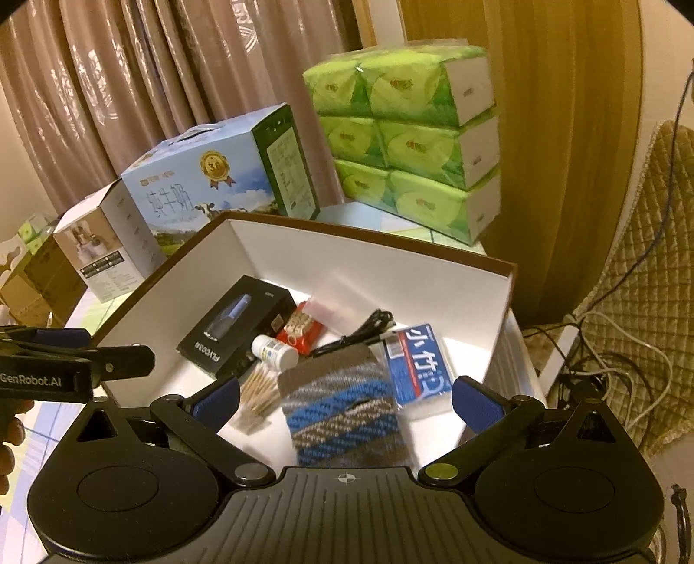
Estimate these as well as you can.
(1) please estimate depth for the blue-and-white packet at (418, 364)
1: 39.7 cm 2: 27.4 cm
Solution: 2
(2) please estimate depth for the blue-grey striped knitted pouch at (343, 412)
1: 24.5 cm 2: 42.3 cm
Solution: 1
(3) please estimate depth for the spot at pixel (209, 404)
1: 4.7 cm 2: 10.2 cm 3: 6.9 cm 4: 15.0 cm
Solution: 2
